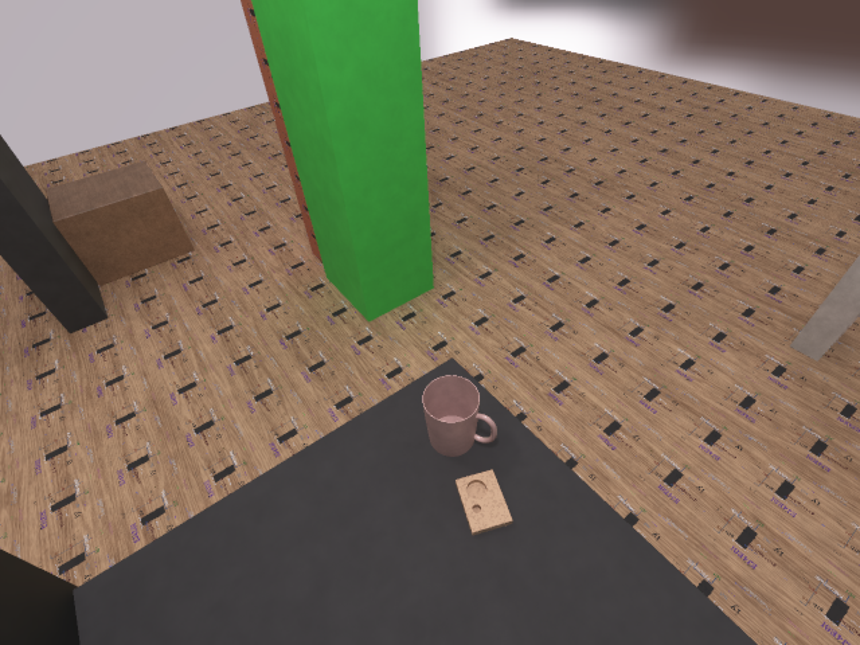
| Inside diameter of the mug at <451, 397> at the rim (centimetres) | 9.5 centimetres |
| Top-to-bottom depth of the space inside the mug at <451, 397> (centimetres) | 11.7 centimetres |
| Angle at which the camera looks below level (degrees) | 45 degrees |
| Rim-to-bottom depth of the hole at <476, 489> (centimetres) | 1.0 centimetres |
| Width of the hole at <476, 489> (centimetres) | 3.4 centimetres |
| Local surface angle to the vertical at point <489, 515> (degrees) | 90 degrees |
